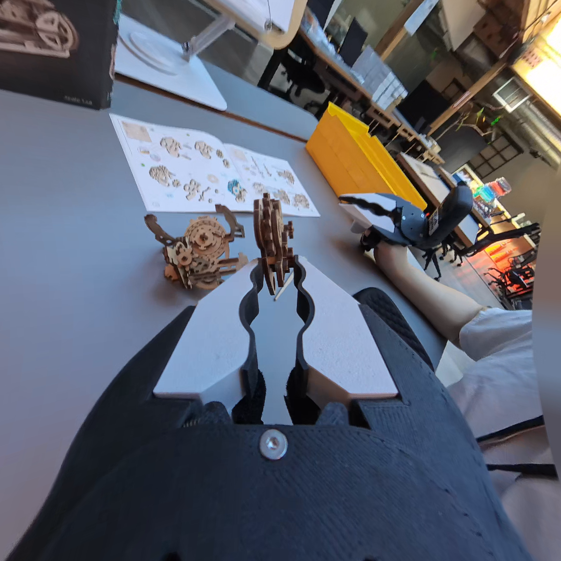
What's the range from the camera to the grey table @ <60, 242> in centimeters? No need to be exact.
18 centimeters

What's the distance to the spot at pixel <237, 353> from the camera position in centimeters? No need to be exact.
7 centimeters

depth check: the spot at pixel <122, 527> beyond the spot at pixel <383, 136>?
No

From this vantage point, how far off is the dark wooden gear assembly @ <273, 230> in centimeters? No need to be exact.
13 centimeters

